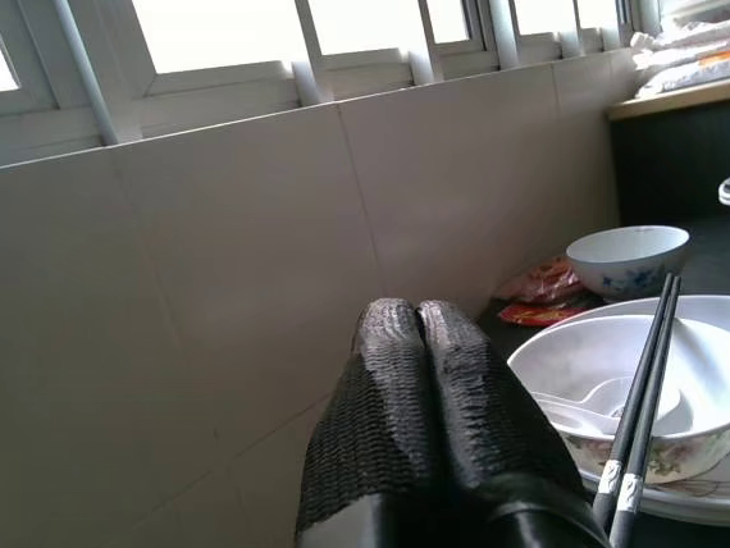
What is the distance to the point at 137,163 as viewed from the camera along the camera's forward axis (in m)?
0.326

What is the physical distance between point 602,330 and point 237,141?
284 mm

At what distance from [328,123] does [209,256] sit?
0.499 ft

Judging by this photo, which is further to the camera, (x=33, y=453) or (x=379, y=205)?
(x=379, y=205)

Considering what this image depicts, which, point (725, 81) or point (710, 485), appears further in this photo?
point (725, 81)

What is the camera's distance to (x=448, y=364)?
0.070 meters

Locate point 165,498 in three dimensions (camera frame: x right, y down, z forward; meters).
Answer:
(-0.132, 0.149, 0.346)

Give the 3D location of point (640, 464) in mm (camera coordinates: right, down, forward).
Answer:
(108, 74, 199)

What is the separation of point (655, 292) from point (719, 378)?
0.610 ft

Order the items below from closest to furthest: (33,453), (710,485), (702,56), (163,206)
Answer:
(710,485), (33,453), (163,206), (702,56)

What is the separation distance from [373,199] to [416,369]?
0.402 meters

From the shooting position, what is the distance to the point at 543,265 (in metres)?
0.582

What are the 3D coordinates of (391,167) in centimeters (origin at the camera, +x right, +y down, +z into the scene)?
(2.4, -9.9, 47.6)

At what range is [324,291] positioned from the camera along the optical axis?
42.9 cm

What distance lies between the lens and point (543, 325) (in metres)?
0.481

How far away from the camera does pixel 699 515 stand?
0.221 m

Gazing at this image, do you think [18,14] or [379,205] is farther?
[379,205]

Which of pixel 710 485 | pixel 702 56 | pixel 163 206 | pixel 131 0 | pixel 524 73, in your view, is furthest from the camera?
pixel 702 56

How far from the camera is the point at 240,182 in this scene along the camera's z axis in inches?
14.71

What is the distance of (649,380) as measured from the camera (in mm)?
249

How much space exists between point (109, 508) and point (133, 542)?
0.030m

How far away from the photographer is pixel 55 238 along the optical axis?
297 millimetres

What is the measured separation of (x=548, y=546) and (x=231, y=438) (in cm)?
35.2
